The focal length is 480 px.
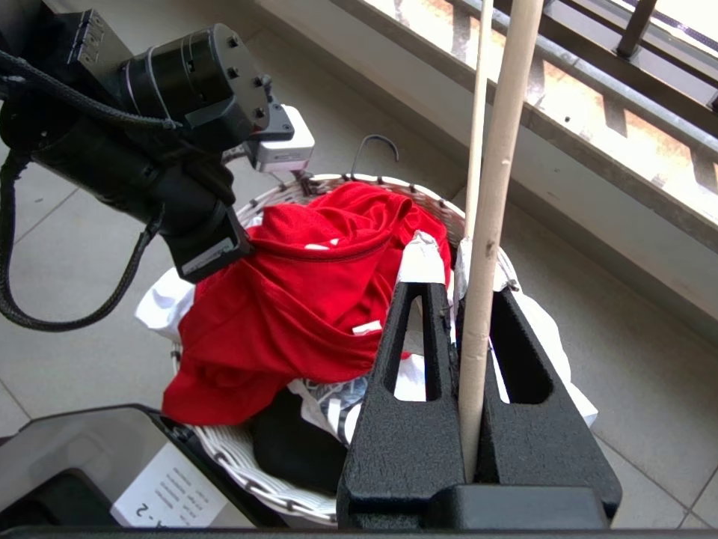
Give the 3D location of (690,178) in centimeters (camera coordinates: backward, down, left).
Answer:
(-54.5, -11.0, -39.9)

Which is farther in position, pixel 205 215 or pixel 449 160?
pixel 449 160

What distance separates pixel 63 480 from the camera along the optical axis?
22.97 inches

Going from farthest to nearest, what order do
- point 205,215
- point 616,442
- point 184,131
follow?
point 616,442 > point 205,215 > point 184,131

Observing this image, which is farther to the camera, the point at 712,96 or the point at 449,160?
the point at 449,160

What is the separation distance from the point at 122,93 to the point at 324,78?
2.685ft

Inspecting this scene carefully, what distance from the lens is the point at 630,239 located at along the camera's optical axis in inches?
26.61

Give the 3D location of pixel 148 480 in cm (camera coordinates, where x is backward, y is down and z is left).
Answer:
(-56.2, 23.4, 23.2)

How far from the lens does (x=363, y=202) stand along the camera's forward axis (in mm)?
510

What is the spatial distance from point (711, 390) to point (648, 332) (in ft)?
0.410

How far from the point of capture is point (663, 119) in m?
0.568

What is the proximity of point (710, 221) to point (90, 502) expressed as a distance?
77.7 centimetres

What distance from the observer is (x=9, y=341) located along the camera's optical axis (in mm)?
945

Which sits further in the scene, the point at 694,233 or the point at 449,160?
the point at 449,160

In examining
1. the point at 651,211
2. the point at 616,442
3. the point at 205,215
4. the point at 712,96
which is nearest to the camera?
the point at 205,215

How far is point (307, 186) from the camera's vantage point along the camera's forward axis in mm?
567

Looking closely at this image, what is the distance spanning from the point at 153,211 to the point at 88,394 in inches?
27.65

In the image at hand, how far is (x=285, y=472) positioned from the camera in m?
0.485

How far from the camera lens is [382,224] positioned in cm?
47.1

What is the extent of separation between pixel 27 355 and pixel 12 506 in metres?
0.418

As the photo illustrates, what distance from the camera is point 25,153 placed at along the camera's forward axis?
0.893 feet

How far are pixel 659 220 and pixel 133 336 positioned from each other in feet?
2.844

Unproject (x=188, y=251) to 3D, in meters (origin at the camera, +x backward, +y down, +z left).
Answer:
(-0.355, -0.013, 0.118)
